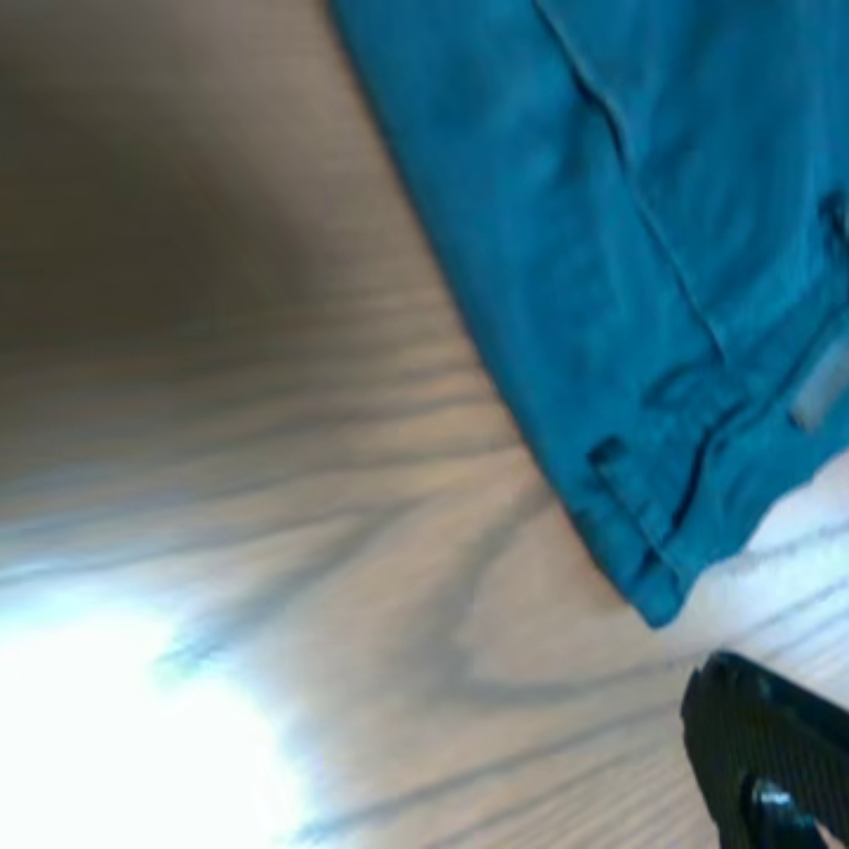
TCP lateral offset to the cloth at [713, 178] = 11.5 centimeters right
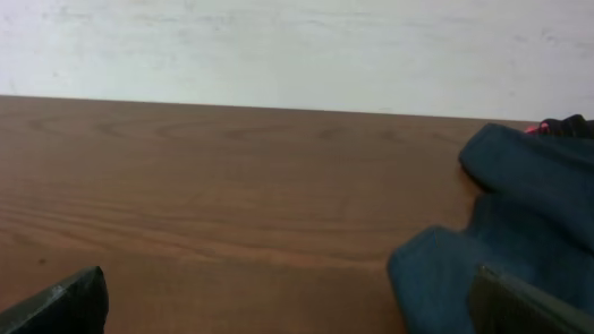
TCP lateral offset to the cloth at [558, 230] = 23.9 centimeters right
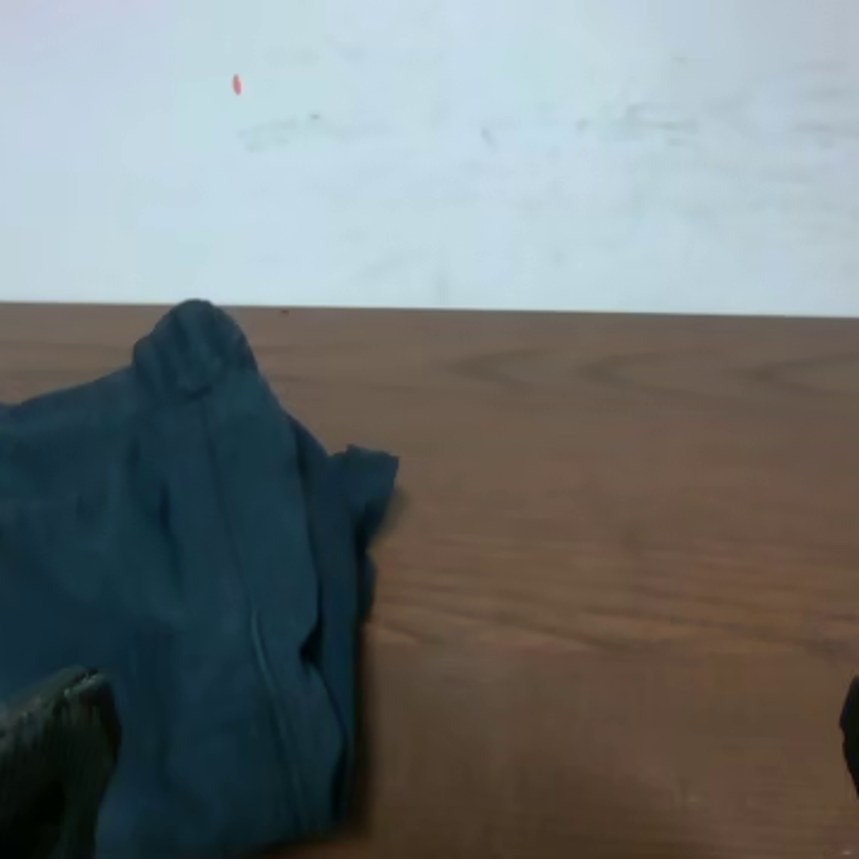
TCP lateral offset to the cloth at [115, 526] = 13.6 centimeters left
